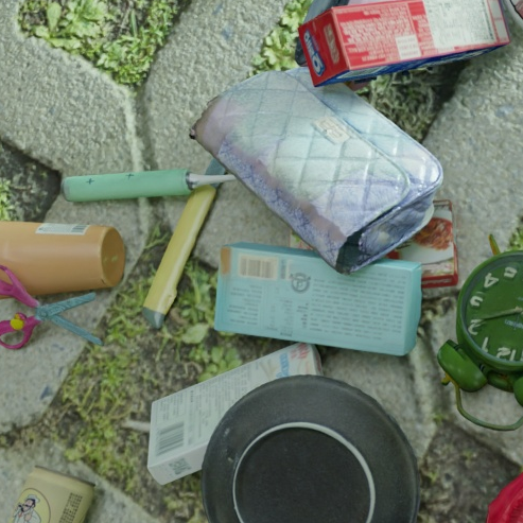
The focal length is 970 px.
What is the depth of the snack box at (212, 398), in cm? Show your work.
Edges: (148, 444), (321, 373)
Real size ≈ 15.9 cm
Size in pixels = √((321 − 148)² + (444 − 373)²) = 187 px
Depth = focal length × real size / size in pixels = 970 × 15.9 / 187 = 82.5 cm
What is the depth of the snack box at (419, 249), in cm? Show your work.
Edges: (289, 246), (453, 231)
Real size ≈ 14.9 cm
Size in pixels = √((453 − 289)² + (246 − 231)²) = 165 px
Depth = focal length × real size / size in pixels = 970 × 14.9 / 165 = 87.6 cm
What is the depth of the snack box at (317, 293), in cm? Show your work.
Edges: (216, 287), (420, 310)
Real size ≈ 17.7 cm
Size in pixels = √((420 − 216)² + (310 − 287)²) = 205 px
Depth = focal length × real size / size in pixels = 970 × 17.7 / 205 = 83.8 cm
